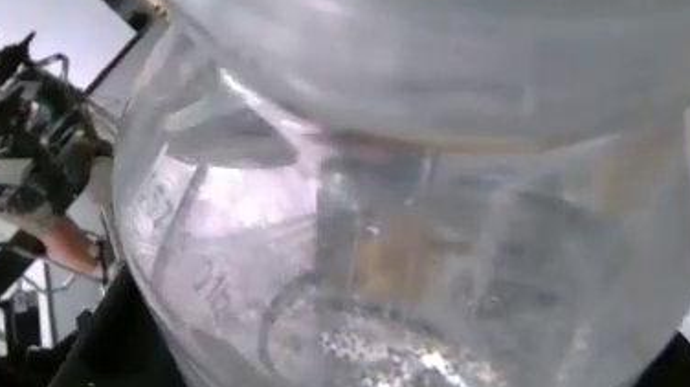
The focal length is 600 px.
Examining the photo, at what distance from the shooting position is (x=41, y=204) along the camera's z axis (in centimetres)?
147.5

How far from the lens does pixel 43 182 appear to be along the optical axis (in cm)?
147.4

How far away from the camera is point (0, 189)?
138.2 cm

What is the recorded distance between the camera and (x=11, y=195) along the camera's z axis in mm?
1412
